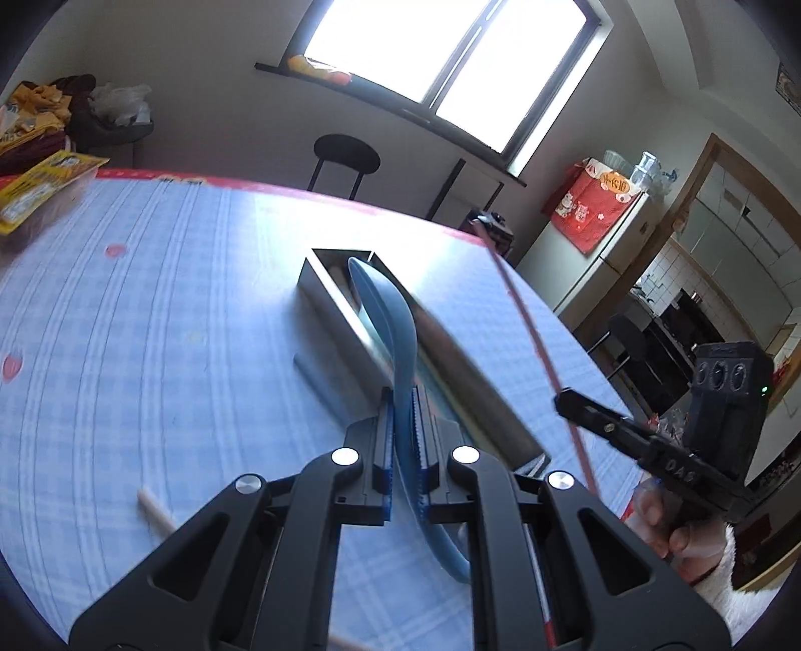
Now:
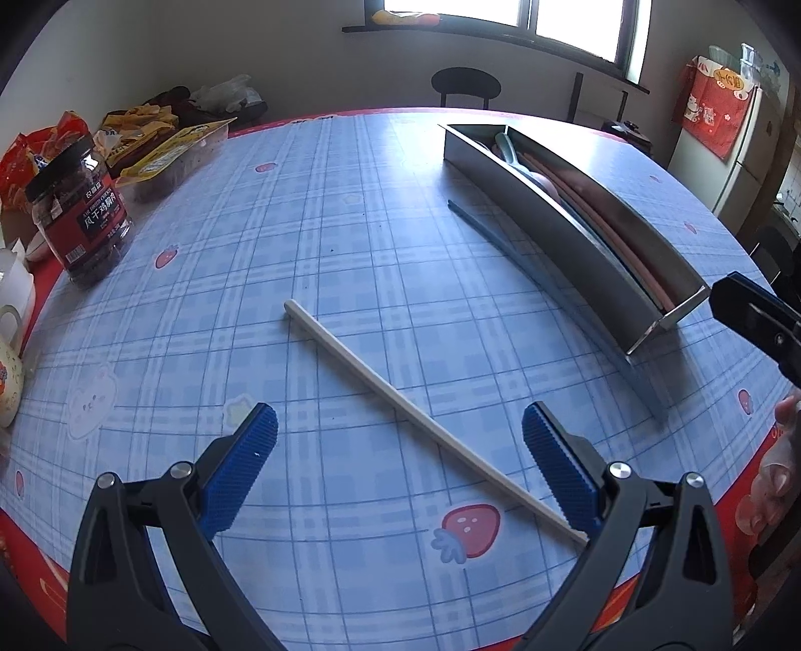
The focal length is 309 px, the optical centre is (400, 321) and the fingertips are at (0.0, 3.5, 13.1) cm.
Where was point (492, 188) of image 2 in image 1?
[340, 340]
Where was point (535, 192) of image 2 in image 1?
[375, 362]
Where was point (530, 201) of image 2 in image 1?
[371, 370]
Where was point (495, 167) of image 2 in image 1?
[345, 324]
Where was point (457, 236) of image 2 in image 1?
[300, 411]
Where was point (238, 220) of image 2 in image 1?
[79, 337]
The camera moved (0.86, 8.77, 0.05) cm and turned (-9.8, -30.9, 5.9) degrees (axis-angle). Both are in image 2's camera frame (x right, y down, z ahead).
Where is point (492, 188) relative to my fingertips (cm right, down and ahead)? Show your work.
Match in image 1: (340, 340)
Lens distortion: too large to triangulate
Depth by eye ≈ 24.2 cm
Right of the camera ≈ 8.0 cm
Down from the camera ≈ -11.6 cm
Offset = (right, down, depth) − fingertips = (8.0, -11.6, 24.2) − (0.0, 3.5, 13.1) = (8.0, -15.1, 11.1) cm
Between the fingers? no
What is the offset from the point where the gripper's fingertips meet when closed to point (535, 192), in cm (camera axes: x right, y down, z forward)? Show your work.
Match in image 1: (375, 362)
Lens distortion: too large to triangulate
Depth by eye ≈ 18.7 cm
Right of the camera ≈ 9.4 cm
Down from the camera ≈ -9.0 cm
Offset = (right, down, depth) − fingertips = (9.4, -9.0, 18.7) − (0.0, 3.5, 13.1) = (9.4, -12.5, 5.6) cm
Between the fingers? no
